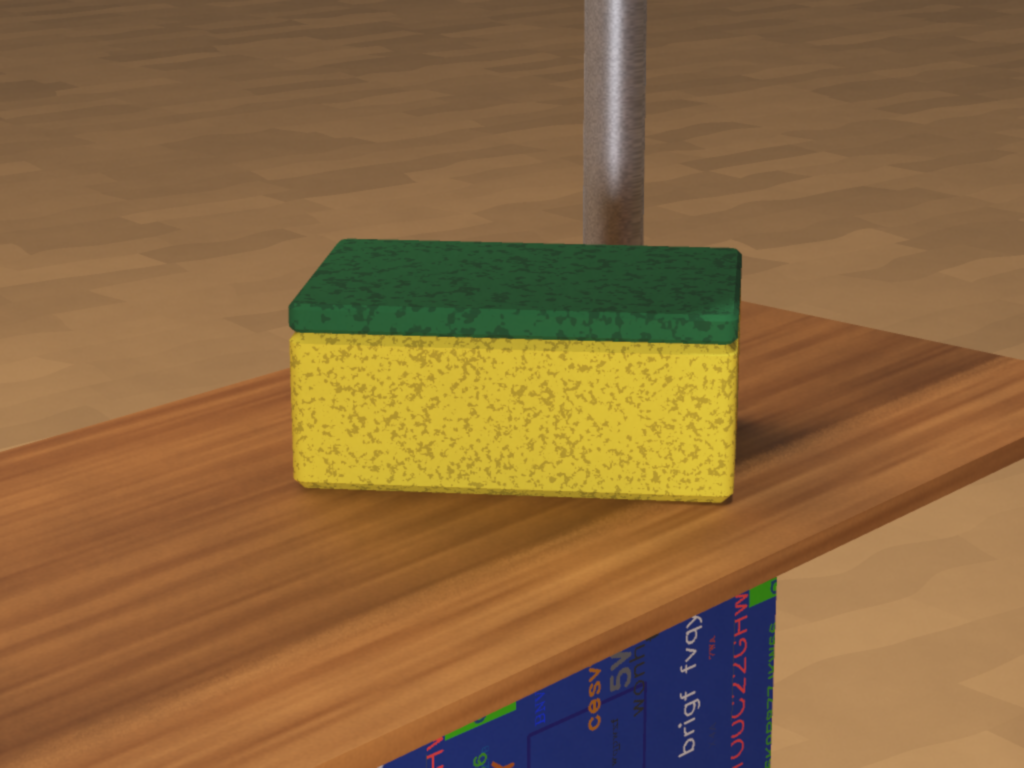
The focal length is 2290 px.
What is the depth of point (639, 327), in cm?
44.8
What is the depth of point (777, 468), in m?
0.479
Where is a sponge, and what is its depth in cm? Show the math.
Location: (518, 369)
Opposite edges: (290, 363), (738, 375)
Size in pixels = √((738 − 290)² + (375 − 363)²) = 448 px
Physical size ≈ 8.9 cm
Depth = focal length × physical size / size in pixels = 2290 × 8.9 / 448 = 45.5 cm
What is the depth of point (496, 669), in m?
0.381
